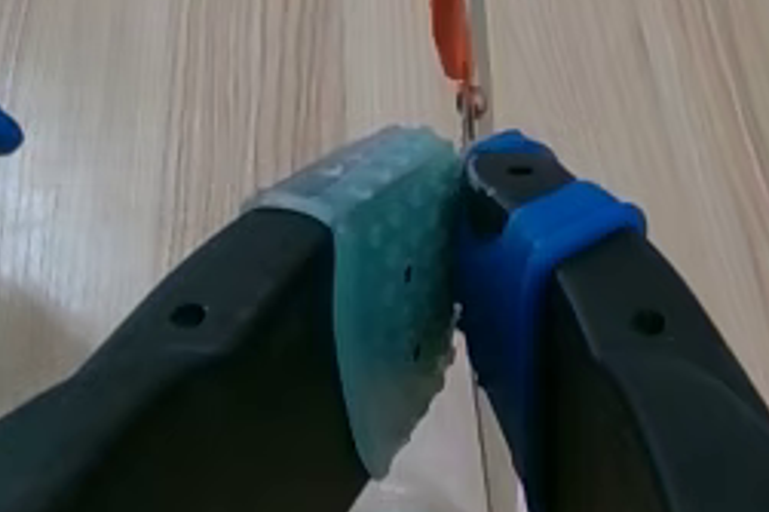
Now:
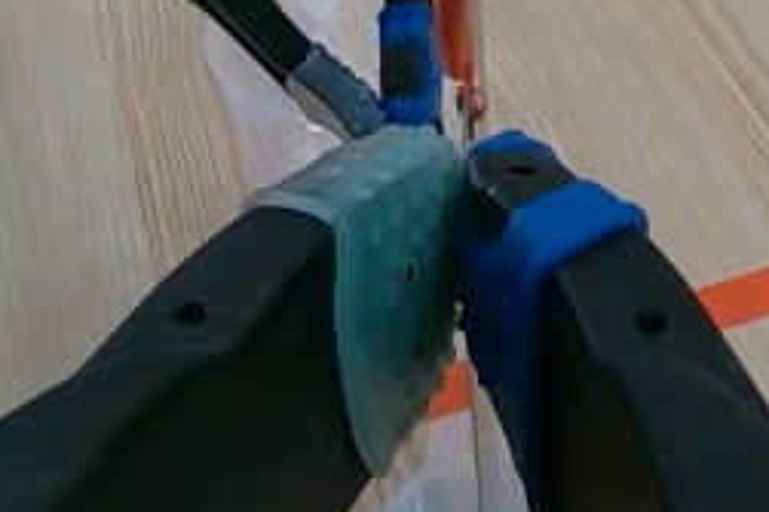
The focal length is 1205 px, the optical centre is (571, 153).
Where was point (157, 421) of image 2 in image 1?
on the gripper
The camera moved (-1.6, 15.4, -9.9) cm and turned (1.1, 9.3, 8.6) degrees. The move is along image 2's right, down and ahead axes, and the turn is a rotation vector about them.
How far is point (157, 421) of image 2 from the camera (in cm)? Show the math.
Same point in image 1: it moves with the camera, so can't triangulate
Depth ~ 7.7 cm
